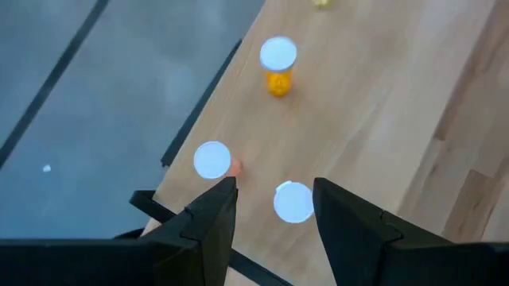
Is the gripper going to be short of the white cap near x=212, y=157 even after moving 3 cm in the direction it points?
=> Yes
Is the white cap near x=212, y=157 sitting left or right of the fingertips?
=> Left
